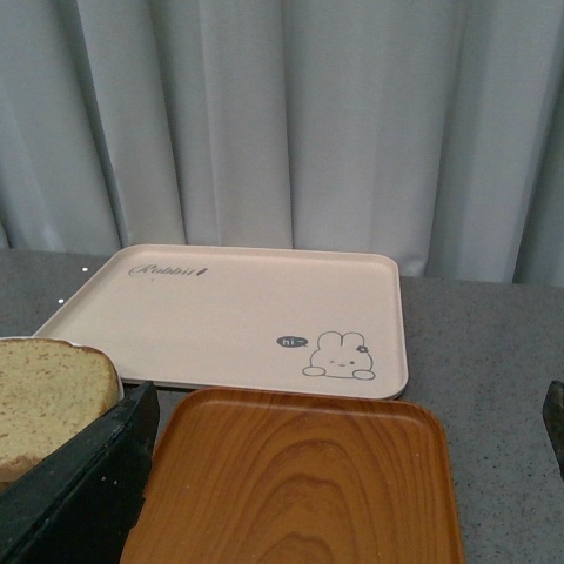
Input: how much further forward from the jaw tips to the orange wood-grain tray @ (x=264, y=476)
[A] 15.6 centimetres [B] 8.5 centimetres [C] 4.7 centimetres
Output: [A]
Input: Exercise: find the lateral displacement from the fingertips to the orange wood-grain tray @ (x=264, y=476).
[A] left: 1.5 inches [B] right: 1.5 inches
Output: [A]
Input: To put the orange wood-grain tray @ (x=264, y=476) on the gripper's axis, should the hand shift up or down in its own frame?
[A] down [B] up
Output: [A]
